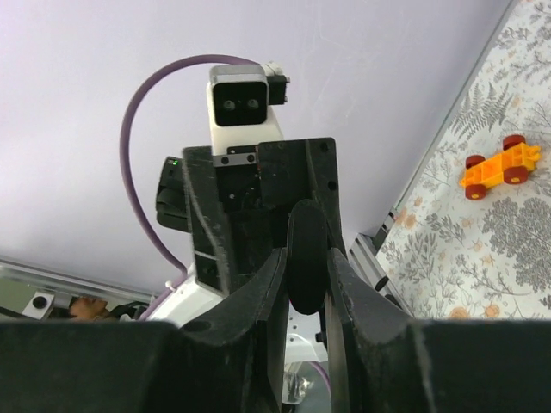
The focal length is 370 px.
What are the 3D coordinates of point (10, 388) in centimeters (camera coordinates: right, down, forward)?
(-2.2, 1.5, 3.2)

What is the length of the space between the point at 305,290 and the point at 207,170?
16.3 centimetres

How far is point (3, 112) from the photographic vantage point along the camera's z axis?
669 millimetres

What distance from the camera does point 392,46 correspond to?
67.7 centimetres

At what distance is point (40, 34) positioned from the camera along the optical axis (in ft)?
2.049

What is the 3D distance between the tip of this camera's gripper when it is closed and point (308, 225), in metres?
0.021

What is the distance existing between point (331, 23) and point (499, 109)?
1.057 ft

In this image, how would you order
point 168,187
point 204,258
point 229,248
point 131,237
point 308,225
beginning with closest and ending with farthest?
point 308,225 < point 229,248 < point 204,258 < point 168,187 < point 131,237

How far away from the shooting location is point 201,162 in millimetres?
272

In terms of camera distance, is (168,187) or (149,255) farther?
(149,255)

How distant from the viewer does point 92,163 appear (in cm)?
71.6

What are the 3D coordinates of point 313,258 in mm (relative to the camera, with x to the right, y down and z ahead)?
(13, 18, 127)

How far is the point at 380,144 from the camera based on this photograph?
0.750 meters

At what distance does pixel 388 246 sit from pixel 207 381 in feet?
2.291

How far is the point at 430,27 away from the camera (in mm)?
666

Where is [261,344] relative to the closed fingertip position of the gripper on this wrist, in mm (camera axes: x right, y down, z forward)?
(-15, 2, -90)

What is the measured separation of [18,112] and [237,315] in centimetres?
75.0

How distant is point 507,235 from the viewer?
1.459ft

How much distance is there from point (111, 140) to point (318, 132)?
0.382 m

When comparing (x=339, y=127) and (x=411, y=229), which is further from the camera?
(x=339, y=127)

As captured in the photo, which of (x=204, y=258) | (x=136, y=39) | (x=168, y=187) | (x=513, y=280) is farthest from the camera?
(x=136, y=39)

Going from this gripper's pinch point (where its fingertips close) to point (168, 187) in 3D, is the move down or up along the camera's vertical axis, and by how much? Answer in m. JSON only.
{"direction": "up", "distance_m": 0.038}

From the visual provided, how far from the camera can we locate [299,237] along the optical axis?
131 mm

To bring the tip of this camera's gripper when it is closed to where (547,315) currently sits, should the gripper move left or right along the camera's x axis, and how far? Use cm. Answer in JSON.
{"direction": "right", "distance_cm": 27.4}

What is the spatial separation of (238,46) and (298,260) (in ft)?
2.008

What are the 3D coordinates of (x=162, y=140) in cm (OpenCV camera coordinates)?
(-20.8, -12.2, 71.0)

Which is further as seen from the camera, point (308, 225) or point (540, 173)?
point (540, 173)
